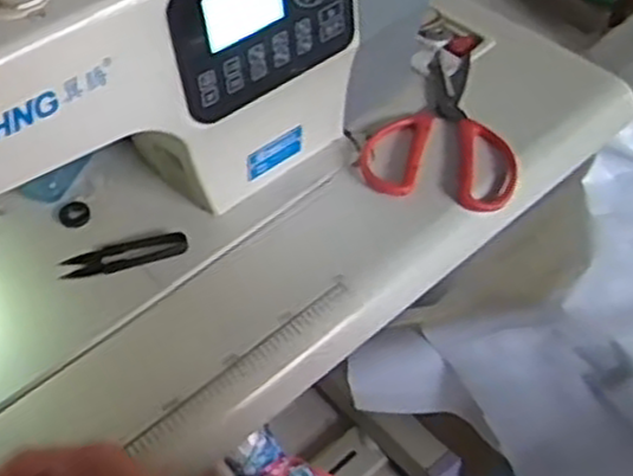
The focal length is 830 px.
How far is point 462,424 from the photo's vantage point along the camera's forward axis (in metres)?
1.187

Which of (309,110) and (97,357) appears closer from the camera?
(97,357)

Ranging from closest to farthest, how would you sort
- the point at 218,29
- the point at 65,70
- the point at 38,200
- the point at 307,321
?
the point at 65,70 < the point at 218,29 < the point at 307,321 < the point at 38,200

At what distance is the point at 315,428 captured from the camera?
4.605ft

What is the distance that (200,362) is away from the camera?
0.578 meters

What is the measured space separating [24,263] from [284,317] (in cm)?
21.1

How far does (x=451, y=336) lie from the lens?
0.960 meters

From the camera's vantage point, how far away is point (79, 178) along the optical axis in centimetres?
68.8

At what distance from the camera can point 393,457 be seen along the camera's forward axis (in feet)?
4.242

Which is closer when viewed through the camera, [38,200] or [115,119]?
[115,119]

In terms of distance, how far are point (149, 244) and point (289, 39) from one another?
0.194 metres

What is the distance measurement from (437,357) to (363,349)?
88mm

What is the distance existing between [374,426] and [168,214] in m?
0.726

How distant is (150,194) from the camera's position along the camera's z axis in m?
0.683

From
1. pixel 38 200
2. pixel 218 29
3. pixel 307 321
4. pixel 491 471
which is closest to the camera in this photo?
pixel 218 29

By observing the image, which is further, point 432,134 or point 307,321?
point 432,134

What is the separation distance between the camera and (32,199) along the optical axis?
0.668 m

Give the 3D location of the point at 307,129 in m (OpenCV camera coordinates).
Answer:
(-0.008, -0.091, 0.694)

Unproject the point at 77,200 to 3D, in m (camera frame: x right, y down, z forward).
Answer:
(-0.198, -0.031, 0.674)

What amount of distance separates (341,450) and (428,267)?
756 millimetres

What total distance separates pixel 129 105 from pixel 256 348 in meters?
0.193

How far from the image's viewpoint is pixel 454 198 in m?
0.678

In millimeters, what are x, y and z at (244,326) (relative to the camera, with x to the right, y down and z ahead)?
(-52, 63, 596)
